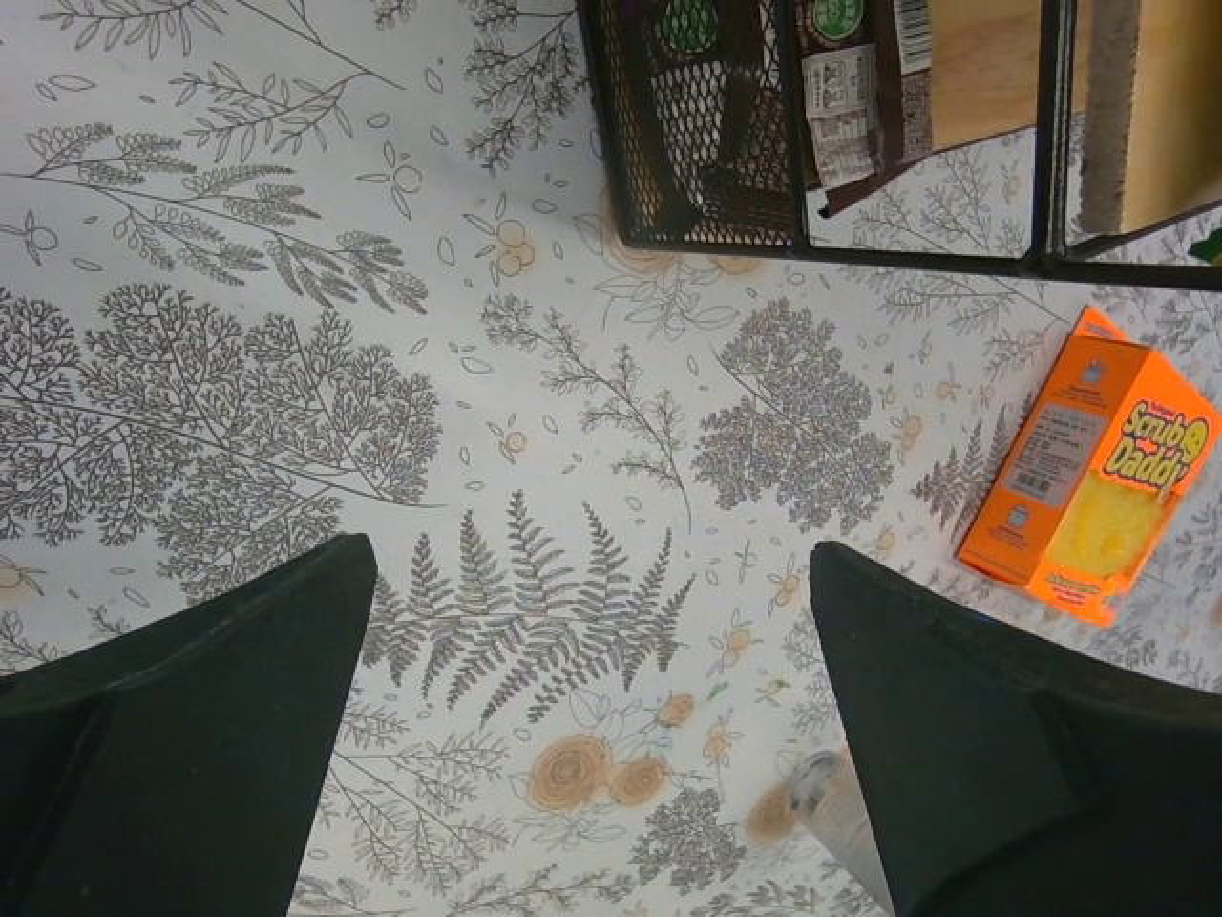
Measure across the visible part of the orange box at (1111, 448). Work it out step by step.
True span: about 13.2 cm
Edge pixels: (1035, 596), (1159, 355)
Apparent span = sqrt((1159 - 1035)^2 + (596 - 355)^2) = 271 px
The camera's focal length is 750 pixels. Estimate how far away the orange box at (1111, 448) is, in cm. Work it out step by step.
Depth = focal length * true span / apparent span = 750 * 13.2 / 271 = 36.5 cm
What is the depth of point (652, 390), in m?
0.29
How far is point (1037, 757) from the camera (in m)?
0.07
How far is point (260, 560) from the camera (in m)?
0.24
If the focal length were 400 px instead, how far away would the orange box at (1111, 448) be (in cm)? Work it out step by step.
Depth = focal length * true span / apparent span = 400 * 13.2 / 271 = 19.5 cm
